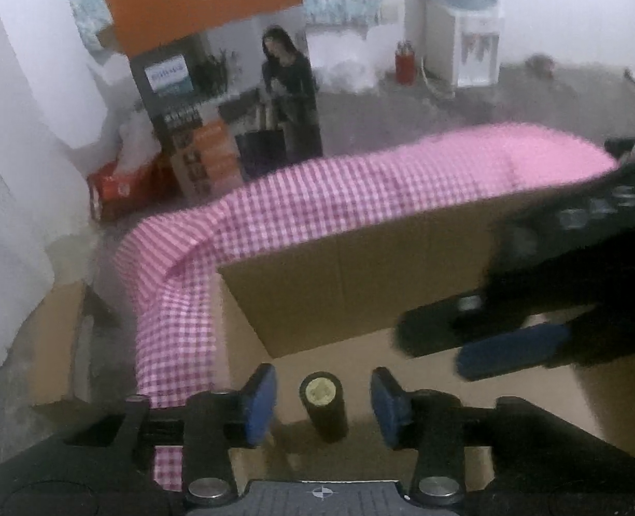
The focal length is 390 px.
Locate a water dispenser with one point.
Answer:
(462, 20)

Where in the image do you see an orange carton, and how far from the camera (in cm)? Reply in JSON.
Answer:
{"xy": [220, 97], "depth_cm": 88.2}

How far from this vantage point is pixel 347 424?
8.66 inches

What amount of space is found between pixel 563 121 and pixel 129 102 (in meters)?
1.72

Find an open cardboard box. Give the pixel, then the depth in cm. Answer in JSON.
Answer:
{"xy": [348, 274], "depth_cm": 23.9}

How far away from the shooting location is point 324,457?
0.22 metres

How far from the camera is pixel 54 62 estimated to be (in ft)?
2.90

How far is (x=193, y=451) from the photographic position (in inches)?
2.85

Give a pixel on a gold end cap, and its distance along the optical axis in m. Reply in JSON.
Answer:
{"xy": [321, 389], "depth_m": 0.179}

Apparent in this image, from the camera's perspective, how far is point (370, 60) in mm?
1488

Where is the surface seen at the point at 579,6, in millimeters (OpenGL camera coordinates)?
(1300, 1310, -1324)

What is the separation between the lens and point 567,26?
1.41 m

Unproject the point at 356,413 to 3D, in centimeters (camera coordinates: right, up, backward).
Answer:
(2.5, -10.0, -23.8)

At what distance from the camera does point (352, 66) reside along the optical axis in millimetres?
1439

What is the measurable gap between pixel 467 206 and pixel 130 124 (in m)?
1.38

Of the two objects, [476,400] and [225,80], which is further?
[225,80]

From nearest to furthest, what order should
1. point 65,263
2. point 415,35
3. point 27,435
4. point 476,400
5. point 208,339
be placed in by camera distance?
point 476,400 → point 208,339 → point 27,435 → point 65,263 → point 415,35

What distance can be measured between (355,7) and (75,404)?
5.158 ft

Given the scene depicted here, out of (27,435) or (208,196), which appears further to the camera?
(208,196)

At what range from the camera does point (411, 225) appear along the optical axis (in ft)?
0.73

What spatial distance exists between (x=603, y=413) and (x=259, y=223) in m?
0.32
